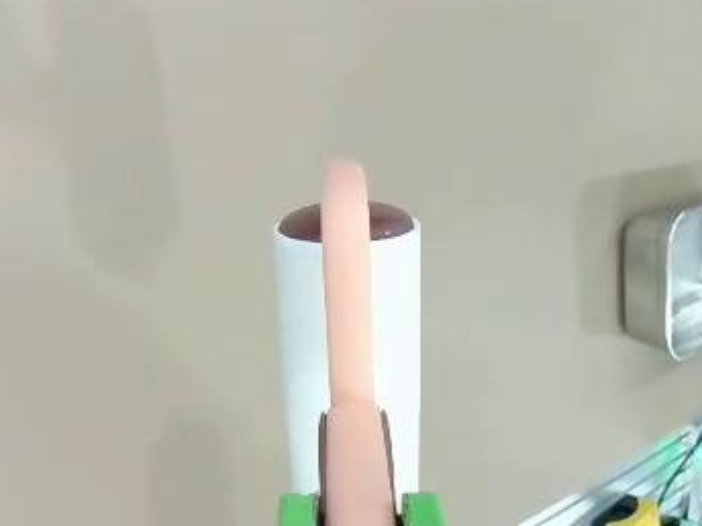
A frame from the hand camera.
**depth of the white roller at x=396, y=331**
Seen from the camera, the white roller at x=396, y=331 lies at a depth of 196 millimetres.

**Find out if the spot at x=235, y=310 is farther than 170 millimetres from the camera
Return a boolean.**
True

**Does the gap between the lens and the spot at x=68, y=86 exceed 200 millimetres? Return a boolean.**
True

